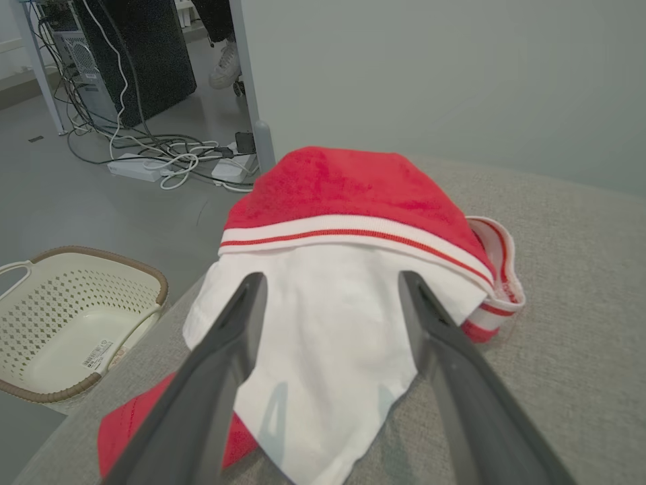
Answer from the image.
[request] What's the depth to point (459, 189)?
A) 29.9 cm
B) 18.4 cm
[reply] A
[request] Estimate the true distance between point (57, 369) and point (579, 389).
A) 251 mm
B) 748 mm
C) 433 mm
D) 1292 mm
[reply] B
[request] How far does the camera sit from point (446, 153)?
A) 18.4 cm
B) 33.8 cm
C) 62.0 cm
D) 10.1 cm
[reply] C
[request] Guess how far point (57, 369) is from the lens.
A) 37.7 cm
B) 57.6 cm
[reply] B
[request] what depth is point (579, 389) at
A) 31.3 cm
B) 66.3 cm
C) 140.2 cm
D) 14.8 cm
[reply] D
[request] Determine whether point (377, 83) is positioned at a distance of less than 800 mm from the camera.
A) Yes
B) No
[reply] A
